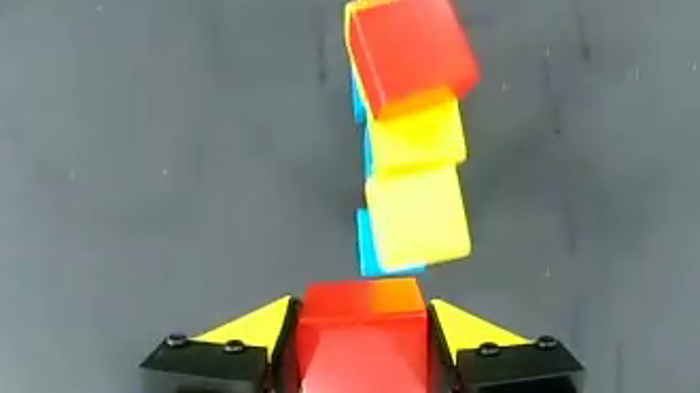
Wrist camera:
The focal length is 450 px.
[request] Tell me the width of the yellow cube near <418, 219> in the real world.
A. 10mm
B. 31mm
C. 17mm
[reply] B
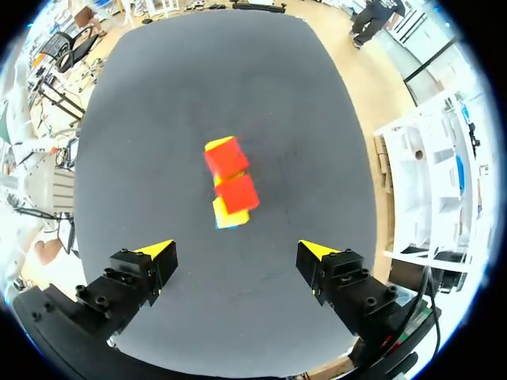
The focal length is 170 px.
[request] Tell me the width of the seated red cube near <238, 193> in the real world.
A. 122mm
B. 28mm
C. 14mm
D. 59mm
[reply] B
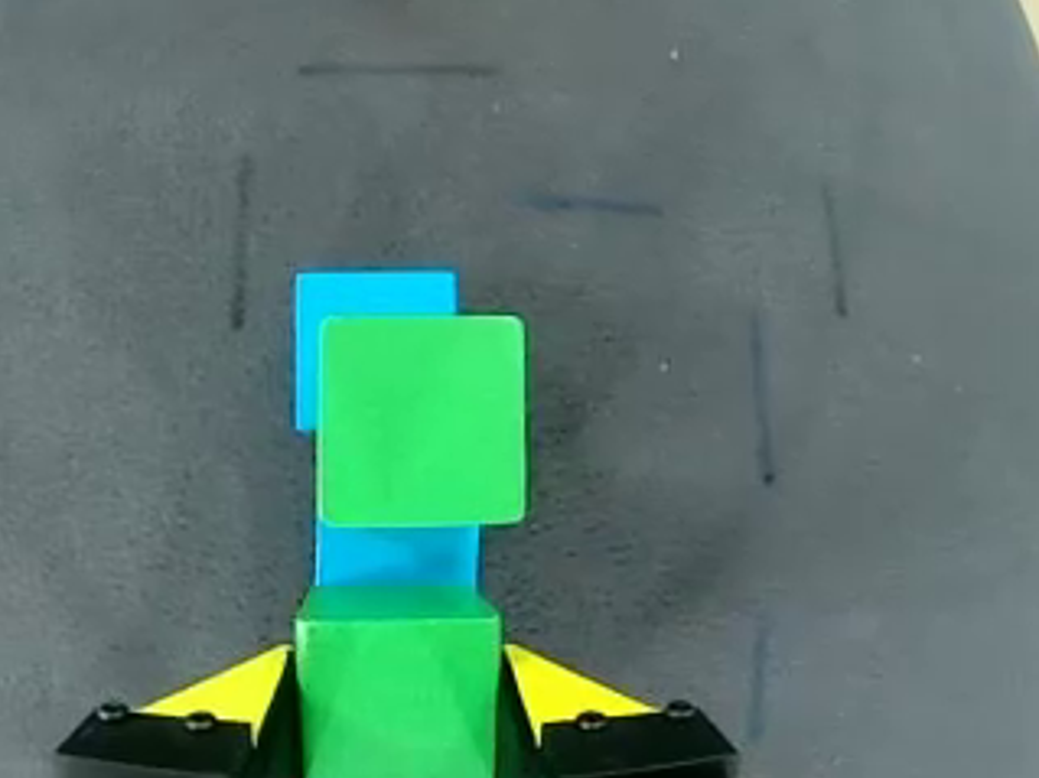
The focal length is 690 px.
[request] Tell me the width of the green cube near <418, 389> in the real world.
A. 29mm
B. 42mm
[reply] A
